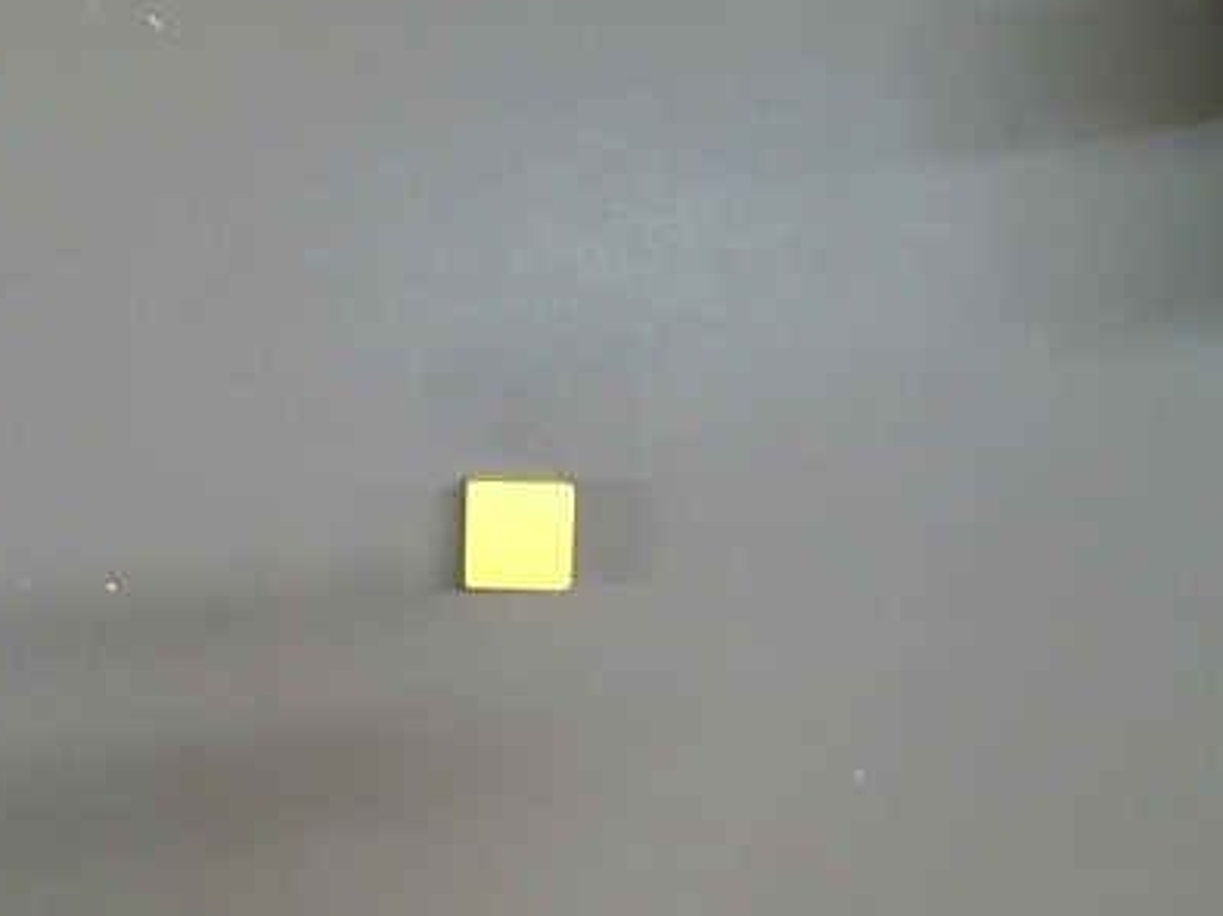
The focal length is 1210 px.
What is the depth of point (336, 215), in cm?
58.5
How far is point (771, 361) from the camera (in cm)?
59.2
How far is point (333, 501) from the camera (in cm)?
60.4
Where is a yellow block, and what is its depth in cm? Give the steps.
Position in the image: (519, 523)
Opposite edges: (519, 479), (519, 588)
Apparent span = 588 - 479 = 109 px
Physical span ≈ 5.0 cm
Distance from the camera = focal length · physical span / apparent span = 1210 · 5.0 / 109 = 55.5 cm
